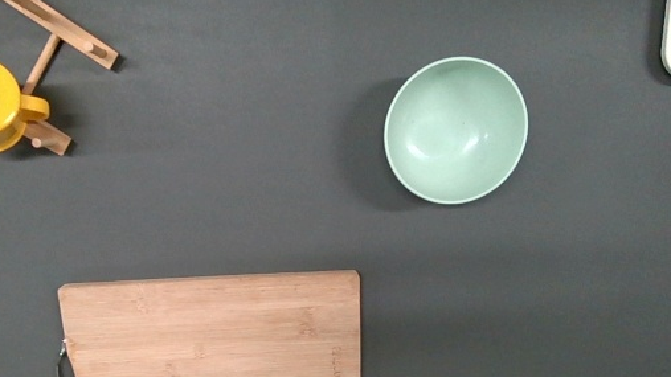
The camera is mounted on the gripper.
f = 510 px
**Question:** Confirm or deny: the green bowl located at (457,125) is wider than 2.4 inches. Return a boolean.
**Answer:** true

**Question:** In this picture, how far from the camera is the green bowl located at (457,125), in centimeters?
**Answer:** 51.4 centimeters

